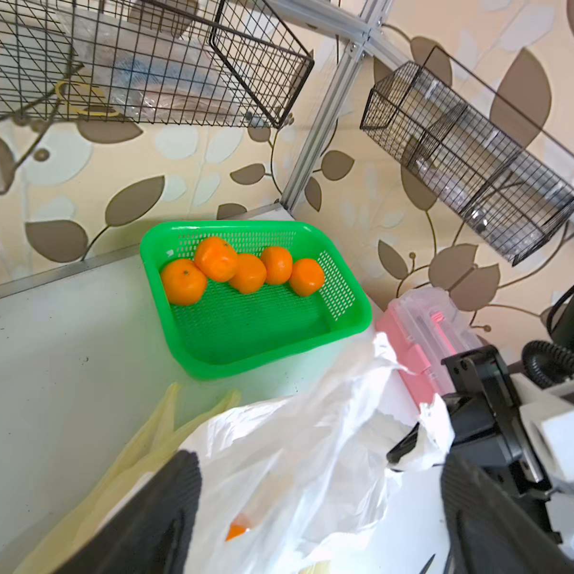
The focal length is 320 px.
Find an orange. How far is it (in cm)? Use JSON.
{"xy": [185, 281], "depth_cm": 52.0}
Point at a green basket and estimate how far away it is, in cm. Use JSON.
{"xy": [236, 331], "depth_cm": 56.9}
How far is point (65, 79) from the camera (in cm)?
35.4
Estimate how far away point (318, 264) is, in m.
0.678
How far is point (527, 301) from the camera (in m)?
0.671
